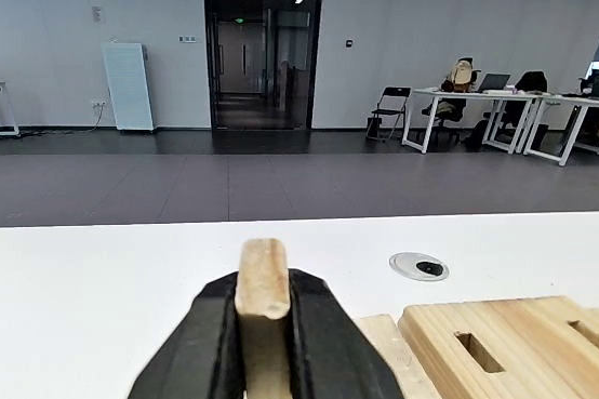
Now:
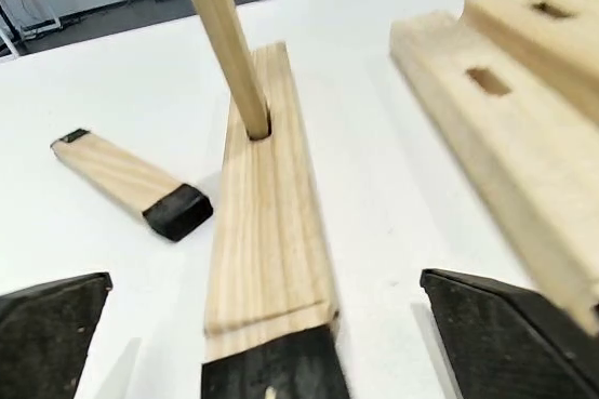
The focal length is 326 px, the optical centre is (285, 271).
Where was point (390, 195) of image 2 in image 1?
out of view
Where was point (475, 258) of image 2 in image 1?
out of view
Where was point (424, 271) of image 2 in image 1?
out of view
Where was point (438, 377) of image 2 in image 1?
out of view
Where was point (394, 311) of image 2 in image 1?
out of view
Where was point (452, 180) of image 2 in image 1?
out of view
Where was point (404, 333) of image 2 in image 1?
out of view
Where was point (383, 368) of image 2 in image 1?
out of view
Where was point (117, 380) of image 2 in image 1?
out of view
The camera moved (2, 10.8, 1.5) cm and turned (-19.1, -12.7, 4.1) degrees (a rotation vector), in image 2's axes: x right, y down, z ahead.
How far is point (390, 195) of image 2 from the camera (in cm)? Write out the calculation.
Same point in image 1: out of view, so can't triangulate
Depth ≈ 13.6 cm
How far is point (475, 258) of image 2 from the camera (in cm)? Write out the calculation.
Same point in image 1: out of view, so can't triangulate
Depth ≈ 11.0 cm
